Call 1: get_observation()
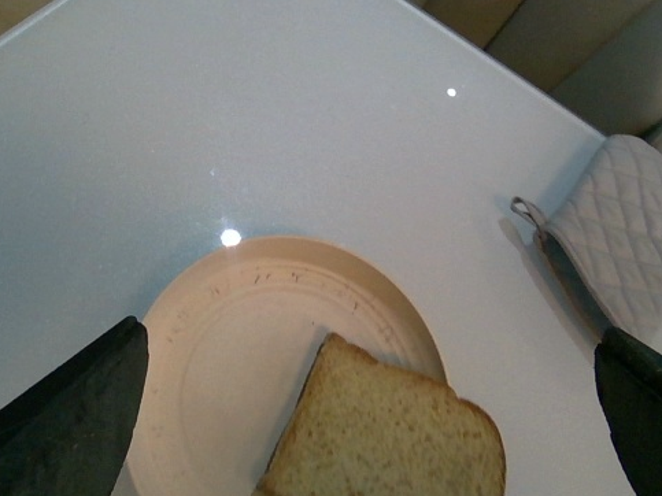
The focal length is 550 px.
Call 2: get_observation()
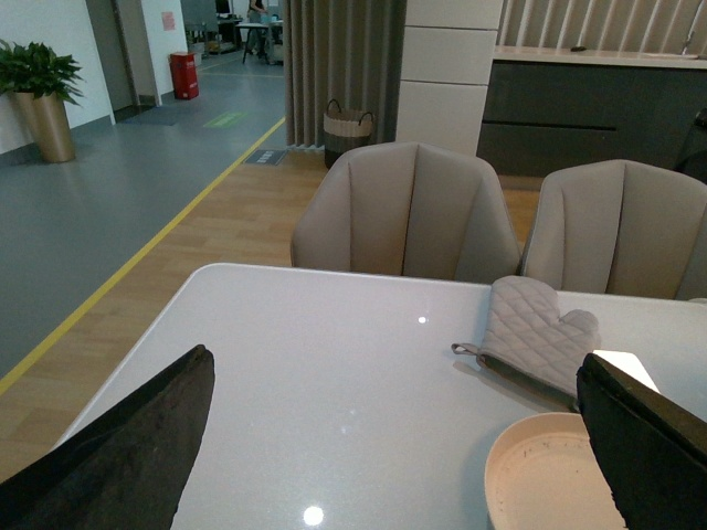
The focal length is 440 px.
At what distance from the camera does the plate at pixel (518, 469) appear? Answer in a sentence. The plate at pixel (518, 469) sits about 45 cm away.
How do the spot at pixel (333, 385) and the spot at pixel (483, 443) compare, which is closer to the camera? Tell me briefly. Going with the spot at pixel (483, 443).
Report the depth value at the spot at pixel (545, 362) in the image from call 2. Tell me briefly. Close to 56 cm.
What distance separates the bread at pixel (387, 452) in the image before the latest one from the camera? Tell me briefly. Looks like 34 cm.
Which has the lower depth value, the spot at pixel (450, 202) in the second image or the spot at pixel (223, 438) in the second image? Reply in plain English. The spot at pixel (223, 438) in the second image, by the look of it.
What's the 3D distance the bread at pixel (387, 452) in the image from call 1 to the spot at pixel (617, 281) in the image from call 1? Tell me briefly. Estimated: 29 cm.
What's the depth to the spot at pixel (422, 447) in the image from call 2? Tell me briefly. About 48 cm from the camera.
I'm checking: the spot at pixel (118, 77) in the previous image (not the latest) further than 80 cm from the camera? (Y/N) N
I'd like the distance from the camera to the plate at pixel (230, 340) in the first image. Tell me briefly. Roughly 37 cm from the viewpoint.
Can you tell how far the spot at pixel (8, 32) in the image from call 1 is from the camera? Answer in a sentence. Its depth is about 44 cm.
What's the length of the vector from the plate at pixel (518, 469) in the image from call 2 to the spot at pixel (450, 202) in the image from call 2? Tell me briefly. 55 cm
